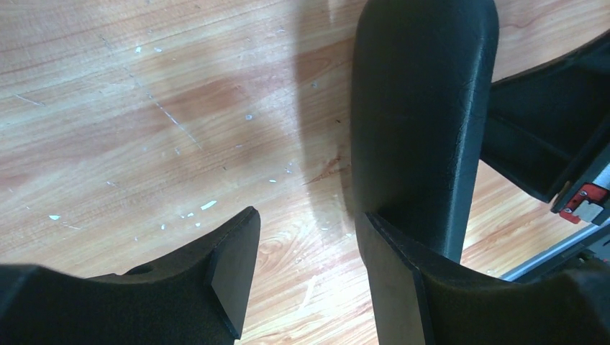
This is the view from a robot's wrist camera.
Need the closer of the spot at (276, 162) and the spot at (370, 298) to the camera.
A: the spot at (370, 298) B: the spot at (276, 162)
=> B
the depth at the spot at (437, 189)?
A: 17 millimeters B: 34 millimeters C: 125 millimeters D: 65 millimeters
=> C
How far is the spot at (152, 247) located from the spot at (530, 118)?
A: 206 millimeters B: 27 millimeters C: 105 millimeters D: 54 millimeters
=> A
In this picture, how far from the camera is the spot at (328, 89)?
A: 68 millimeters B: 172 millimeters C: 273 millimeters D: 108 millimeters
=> B
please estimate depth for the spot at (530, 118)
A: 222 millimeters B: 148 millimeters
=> B
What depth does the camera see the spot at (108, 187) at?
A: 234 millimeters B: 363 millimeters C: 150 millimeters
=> C
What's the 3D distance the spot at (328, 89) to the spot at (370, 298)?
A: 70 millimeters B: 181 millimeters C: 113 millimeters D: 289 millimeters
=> B
